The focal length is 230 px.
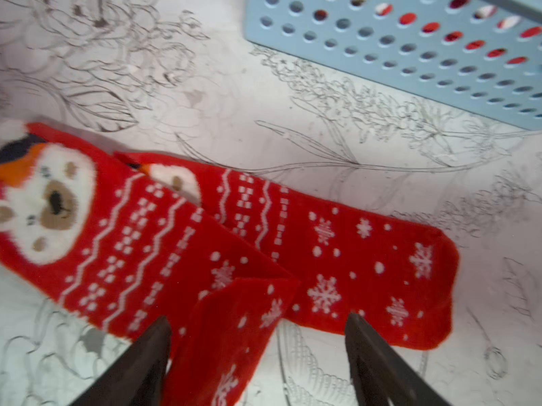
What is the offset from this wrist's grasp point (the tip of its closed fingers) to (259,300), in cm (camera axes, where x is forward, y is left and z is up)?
(2.2, 0.1, 0.2)

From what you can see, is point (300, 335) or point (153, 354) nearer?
point (153, 354)

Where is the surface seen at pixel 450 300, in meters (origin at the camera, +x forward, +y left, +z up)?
(0.175, -0.130, -0.066)

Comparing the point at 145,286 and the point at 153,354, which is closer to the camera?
the point at 153,354

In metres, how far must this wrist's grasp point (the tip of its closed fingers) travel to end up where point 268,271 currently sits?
0.043

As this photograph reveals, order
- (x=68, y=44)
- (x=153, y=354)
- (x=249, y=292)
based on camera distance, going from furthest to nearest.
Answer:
1. (x=68, y=44)
2. (x=249, y=292)
3. (x=153, y=354)

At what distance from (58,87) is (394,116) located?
240 millimetres

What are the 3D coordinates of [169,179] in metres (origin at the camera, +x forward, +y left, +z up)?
(0.135, 0.061, 0.013)

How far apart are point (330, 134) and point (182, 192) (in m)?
0.114

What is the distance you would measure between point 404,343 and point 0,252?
0.254m

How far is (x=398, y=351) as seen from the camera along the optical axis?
17.1 cm

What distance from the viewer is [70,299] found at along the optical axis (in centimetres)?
11.9

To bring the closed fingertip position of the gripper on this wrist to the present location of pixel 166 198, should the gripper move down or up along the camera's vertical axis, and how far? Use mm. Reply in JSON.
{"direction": "up", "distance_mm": 52}

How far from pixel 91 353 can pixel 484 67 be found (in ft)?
0.965

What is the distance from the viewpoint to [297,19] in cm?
14.0

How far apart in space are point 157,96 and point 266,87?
0.251ft

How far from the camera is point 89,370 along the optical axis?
0.129 m

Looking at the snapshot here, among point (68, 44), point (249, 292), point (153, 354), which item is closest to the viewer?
point (153, 354)

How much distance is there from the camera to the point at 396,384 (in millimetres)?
66

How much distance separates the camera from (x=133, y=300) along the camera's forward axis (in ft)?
0.406

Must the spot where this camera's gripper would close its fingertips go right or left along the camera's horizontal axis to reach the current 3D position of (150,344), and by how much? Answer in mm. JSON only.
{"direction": "left", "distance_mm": 37}

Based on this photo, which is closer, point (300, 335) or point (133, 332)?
point (133, 332)

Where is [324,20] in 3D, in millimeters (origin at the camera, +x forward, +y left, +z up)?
(138, -32, 103)

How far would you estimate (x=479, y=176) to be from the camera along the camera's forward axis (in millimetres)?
201

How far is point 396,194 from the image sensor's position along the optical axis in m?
0.182

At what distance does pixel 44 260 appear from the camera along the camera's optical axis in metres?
0.119

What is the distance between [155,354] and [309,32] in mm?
183
